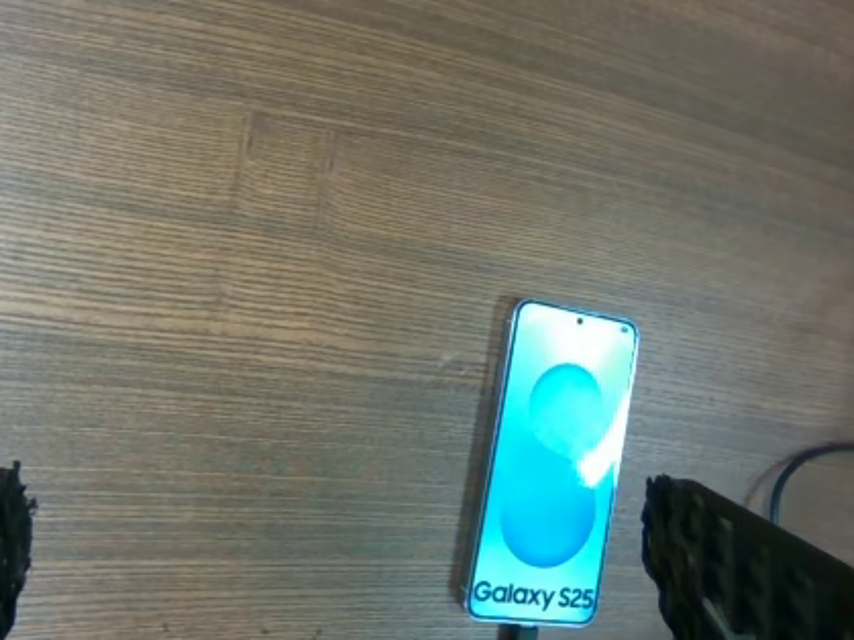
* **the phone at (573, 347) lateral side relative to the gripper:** right
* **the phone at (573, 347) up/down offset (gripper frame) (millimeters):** 95 down
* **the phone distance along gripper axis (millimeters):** 194
